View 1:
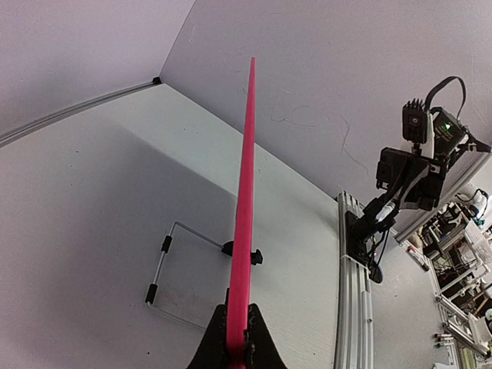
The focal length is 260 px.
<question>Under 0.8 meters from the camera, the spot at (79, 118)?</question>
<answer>Yes.</answer>
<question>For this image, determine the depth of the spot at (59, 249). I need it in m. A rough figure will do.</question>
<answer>Approximately 0.29 meters.</answer>
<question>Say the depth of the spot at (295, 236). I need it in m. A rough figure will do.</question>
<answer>The spot at (295, 236) sits about 0.58 meters away.</answer>
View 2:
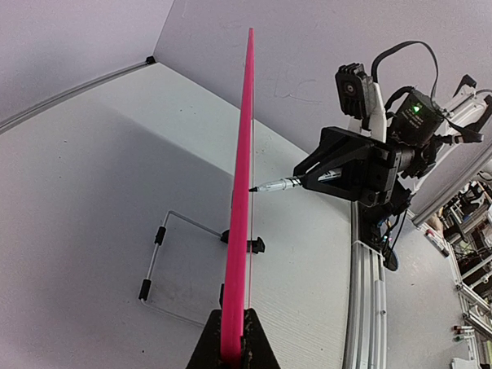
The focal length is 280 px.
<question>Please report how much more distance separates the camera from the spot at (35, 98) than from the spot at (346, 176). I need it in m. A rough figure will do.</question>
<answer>Just about 0.16 meters.</answer>
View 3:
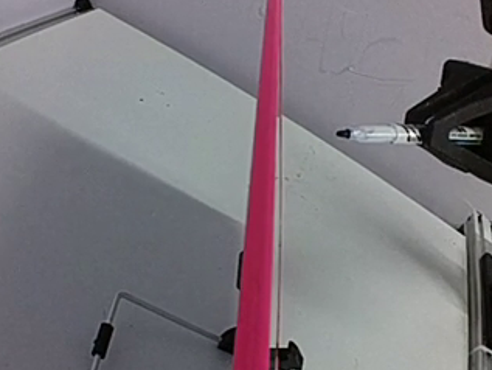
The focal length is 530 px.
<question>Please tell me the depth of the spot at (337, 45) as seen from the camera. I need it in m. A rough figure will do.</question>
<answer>Somewhere near 0.79 meters.</answer>
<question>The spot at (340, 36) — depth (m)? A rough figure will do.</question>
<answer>The spot at (340, 36) sits about 0.78 meters away.</answer>
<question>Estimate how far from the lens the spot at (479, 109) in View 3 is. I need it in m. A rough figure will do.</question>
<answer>I'd say 0.27 meters.</answer>
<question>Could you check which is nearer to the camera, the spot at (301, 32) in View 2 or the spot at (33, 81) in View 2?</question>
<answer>Going with the spot at (33, 81) in View 2.</answer>
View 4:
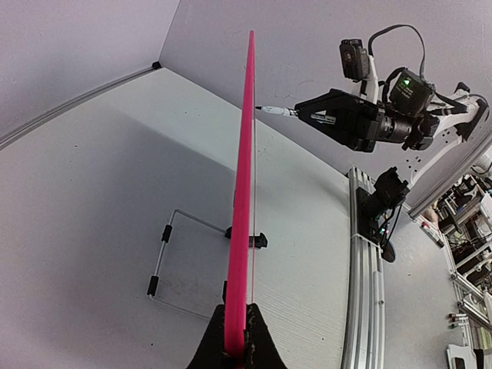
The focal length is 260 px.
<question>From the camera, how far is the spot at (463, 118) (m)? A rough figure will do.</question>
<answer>It's roughly 0.38 meters from the lens.</answer>
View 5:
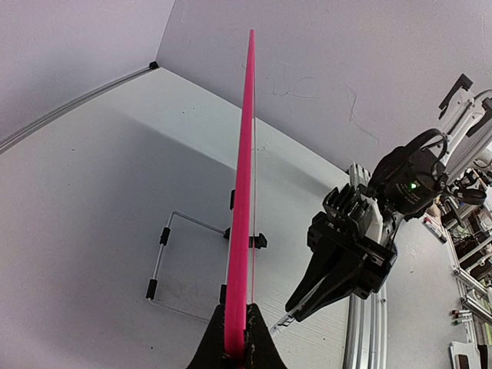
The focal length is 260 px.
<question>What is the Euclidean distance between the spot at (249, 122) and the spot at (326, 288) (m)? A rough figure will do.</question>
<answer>About 0.18 meters, straight-line.</answer>
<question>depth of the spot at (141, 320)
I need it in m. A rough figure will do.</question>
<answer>About 0.29 meters.</answer>
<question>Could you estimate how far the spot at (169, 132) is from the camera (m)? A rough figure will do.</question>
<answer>That's 0.57 meters.</answer>
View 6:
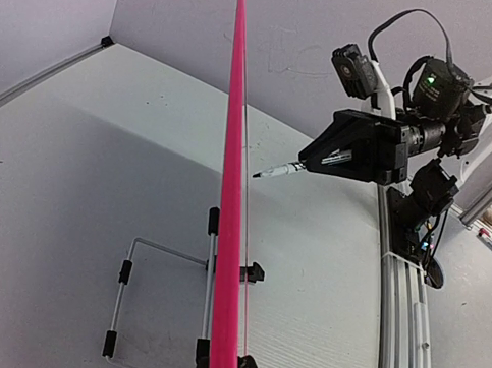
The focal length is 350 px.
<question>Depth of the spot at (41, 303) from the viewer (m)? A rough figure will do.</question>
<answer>Approximately 0.31 meters.</answer>
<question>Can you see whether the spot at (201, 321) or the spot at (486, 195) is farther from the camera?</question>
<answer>the spot at (486, 195)</answer>
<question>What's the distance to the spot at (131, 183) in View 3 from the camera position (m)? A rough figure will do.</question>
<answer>About 0.54 meters.</answer>
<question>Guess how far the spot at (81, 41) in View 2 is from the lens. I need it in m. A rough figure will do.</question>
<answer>Maybe 0.48 meters.</answer>
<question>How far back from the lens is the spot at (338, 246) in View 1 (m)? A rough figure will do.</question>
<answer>Roughly 0.64 meters.</answer>
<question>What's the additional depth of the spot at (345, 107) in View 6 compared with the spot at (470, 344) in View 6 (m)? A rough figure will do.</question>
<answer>The spot at (345, 107) in View 6 sits 0.26 meters further back.</answer>
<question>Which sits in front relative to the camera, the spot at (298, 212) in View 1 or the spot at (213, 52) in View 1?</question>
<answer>It's the spot at (298, 212) in View 1.</answer>
